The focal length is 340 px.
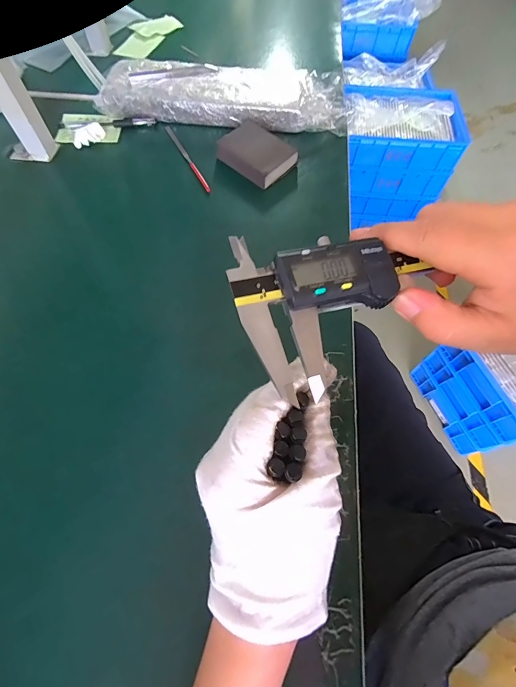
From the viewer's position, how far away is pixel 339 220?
447 millimetres

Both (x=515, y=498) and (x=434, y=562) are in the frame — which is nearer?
(x=434, y=562)

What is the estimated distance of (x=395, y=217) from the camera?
4.187ft

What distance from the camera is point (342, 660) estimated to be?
0.256 m

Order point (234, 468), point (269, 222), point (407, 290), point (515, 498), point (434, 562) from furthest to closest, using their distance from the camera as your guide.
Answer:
point (515, 498) → point (269, 222) → point (434, 562) → point (407, 290) → point (234, 468)

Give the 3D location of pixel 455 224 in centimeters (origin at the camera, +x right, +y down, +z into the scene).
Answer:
(9.4, -5.7, 16.5)

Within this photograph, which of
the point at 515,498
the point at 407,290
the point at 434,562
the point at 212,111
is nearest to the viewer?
the point at 407,290

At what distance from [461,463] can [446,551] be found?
802 mm

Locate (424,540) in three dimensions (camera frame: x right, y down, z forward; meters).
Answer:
(0.167, 0.197, 0.346)

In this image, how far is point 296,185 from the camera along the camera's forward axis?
47.8 centimetres

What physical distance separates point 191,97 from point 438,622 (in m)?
0.668

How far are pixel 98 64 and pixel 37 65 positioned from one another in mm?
100

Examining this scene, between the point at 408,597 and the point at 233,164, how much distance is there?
21.12 inches

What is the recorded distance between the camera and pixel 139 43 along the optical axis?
0.630 m

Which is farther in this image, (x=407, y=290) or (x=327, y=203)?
(x=327, y=203)

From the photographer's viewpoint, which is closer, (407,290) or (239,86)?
(407,290)

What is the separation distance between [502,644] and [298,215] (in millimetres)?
435

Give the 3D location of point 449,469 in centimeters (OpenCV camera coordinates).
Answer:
(27.1, 17.9, 48.9)

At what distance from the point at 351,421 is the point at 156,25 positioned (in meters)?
0.791

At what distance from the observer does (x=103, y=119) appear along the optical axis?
20.64 inches

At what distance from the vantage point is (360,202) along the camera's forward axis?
1237 mm

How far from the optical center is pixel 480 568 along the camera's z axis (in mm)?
314

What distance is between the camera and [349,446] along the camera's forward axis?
327mm
